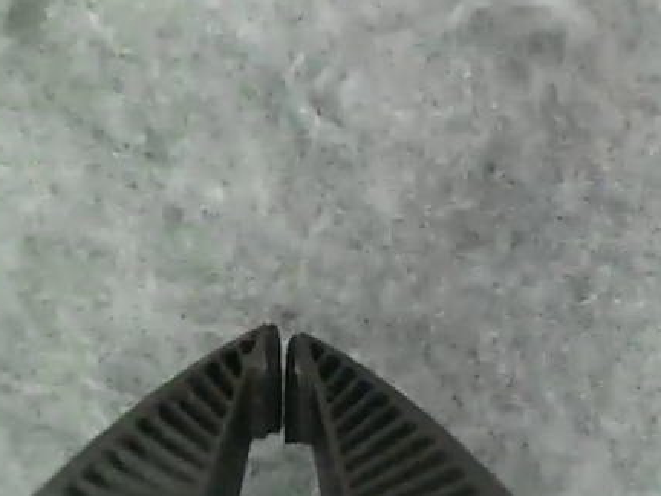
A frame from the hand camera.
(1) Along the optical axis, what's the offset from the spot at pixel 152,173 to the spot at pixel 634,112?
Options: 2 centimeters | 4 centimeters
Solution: 2 centimeters
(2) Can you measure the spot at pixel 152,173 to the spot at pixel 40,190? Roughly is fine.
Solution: 2 centimeters
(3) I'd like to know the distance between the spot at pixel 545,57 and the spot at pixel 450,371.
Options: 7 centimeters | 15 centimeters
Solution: 7 centimeters
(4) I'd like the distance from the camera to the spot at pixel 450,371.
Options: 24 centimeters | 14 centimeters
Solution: 14 centimeters
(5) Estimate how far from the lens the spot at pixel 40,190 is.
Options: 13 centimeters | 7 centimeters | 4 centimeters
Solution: 13 centimeters
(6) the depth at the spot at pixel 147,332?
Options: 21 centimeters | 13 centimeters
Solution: 13 centimeters
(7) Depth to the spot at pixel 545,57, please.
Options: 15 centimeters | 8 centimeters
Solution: 15 centimeters
